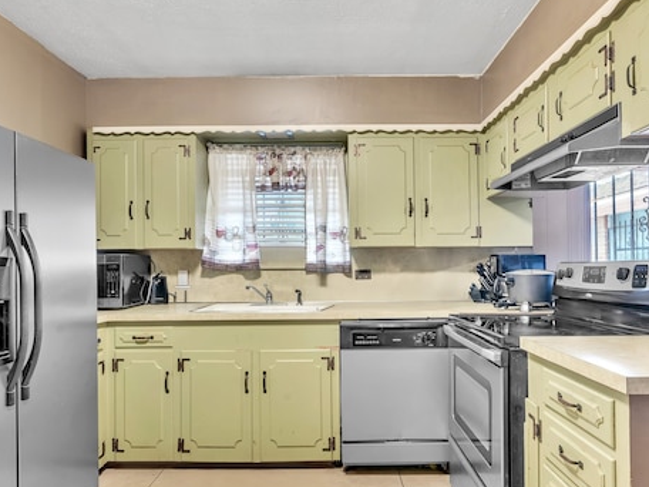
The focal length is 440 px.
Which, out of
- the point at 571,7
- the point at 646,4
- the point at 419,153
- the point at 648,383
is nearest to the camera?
the point at 648,383

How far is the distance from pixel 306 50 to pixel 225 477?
2473mm

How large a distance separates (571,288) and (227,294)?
2.13 metres

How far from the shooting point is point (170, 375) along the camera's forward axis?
8.12 feet

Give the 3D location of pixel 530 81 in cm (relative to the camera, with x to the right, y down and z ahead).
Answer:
(98, -76, 211)

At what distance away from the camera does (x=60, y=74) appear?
278cm

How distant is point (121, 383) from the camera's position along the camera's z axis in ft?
8.14

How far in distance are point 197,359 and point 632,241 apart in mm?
2426

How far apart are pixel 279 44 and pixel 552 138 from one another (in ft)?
5.16

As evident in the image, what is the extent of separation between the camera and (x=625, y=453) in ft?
3.00

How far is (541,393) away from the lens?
1.29 meters

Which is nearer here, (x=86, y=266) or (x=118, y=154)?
(x=86, y=266)

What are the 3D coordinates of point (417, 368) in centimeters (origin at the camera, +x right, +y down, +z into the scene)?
(51, 68, 235)

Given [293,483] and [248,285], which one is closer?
[293,483]

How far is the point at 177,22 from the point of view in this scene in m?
2.35

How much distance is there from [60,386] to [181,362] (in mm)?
729

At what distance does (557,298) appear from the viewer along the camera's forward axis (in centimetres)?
213

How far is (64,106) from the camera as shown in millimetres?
2818

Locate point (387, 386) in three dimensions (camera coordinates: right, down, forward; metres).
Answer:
(0.35, 0.79, 2.37)

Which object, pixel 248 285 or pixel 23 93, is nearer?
pixel 23 93

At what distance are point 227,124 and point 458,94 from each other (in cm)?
155

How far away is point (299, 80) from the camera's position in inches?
117

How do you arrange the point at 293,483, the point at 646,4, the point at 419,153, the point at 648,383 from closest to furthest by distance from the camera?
the point at 648,383 < the point at 646,4 < the point at 293,483 < the point at 419,153
